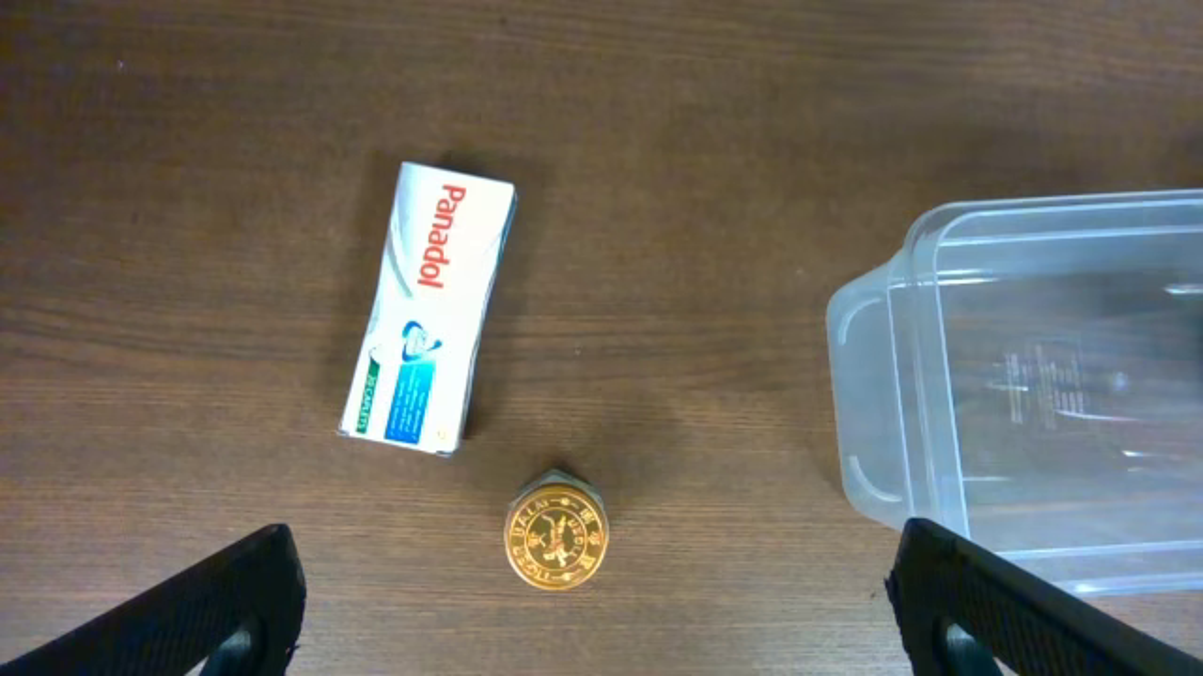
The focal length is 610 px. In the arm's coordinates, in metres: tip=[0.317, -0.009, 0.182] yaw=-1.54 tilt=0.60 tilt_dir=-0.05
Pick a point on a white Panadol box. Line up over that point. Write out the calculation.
White Panadol box: pixel (453, 207)
Going straight down, the gripper lands at: (578, 470)
Offset right in the picture ≈ -0.058 m
Offset up in the picture ≈ 0.114 m
Picture right, in the arm's axes = (cos(yaw), sin(yaw)) = (cos(-1.54), sin(-1.54)) = (0.031, -1.000)
Picture up, in the arm's axes = (-sin(yaw), cos(yaw)) = (1.000, 0.031)
Move = offset right × picture right + offset up × picture up = -0.058 × (0.031, -1.000) + 0.114 × (1.000, 0.031) = (0.112, 0.062) m
New position = tip + move = (0.317, -0.009) + (0.112, 0.062) = (0.429, 0.053) m
Length of the move = √(0.112² + 0.062²) = 0.128 m
Lined up already (within 0.02 m)? 0.128 ≥ 0.02, so no
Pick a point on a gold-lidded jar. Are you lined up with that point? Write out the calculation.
Gold-lidded jar: pixel (557, 526)
Going straight down, the gripper lands at: (578, 470)
Offset right in the picture ≈ -0.009 m
Offset up in the picture ≈ -0.018 m
Picture right, in the arm's axes = (cos(yaw), sin(yaw)) = (cos(-1.54), sin(-1.54)) = (0.031, -1.000)
Picture up, in the arm's axes = (-sin(yaw), cos(yaw)) = (1.000, 0.031)
Move = offset right × picture right + offset up × picture up = -0.009 × (0.031, -1.000) + (-0.018) × (1.000, 0.031) = (-0.018, 0.008) m
New position = tip + move = (0.317, -0.009) + (-0.018, 0.008) = (0.299, -0.001) m
Length of the move = √((-0.018)² + 0.008²) = 0.01970 m
Lined up (within 0.02 m)? 0.01970 < 0.02, so yes
